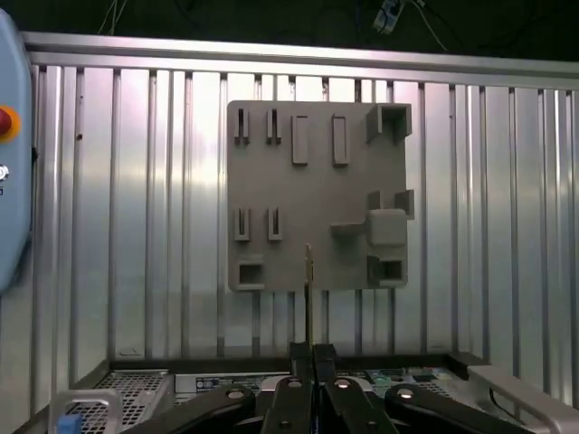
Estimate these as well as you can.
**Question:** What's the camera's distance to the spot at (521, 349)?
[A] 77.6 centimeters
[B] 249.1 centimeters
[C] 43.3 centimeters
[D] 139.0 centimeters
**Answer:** [C] 43.3 centimeters

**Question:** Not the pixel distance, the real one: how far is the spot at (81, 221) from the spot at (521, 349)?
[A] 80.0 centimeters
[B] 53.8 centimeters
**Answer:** [B] 53.8 centimeters

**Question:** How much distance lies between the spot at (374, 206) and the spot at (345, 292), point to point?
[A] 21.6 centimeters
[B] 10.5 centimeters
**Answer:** [B] 10.5 centimeters

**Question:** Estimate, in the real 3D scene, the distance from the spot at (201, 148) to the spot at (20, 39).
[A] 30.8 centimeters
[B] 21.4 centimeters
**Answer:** [B] 21.4 centimeters

